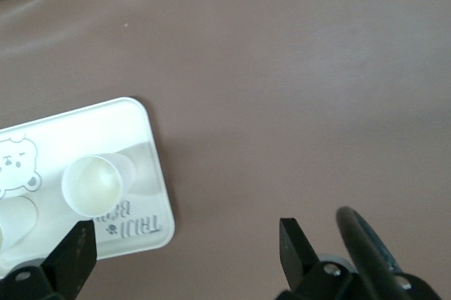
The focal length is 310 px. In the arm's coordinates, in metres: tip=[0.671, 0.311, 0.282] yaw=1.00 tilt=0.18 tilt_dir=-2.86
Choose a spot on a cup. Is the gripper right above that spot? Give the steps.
Cup: at (9, 218)
Spot straight below the gripper: (225, 152)
Error right in the image ≈ -0.280 m
Error up in the image ≈ -0.080 m
Image right, in the arm's axes = (cos(yaw), sin(yaw)) = (cos(1.00), sin(1.00)) = (0.540, 0.841)
Image up, in the arm's axes = (-sin(yaw), cos(yaw)) = (-0.841, 0.540)
Move = error right × image right + error up × image up = -0.280 × (0.540, 0.841) + (-0.080) × (-0.841, 0.540) = (-0.084, -0.279) m
Goal = tip + move = (0.671, 0.311) + (-0.084, -0.279) = (0.587, 0.032) m
Length of the move = √((-0.084)² + (-0.279)²) = 0.291 m
Lined up (within 0.02 m)? 0.291 ≥ 0.02, so no
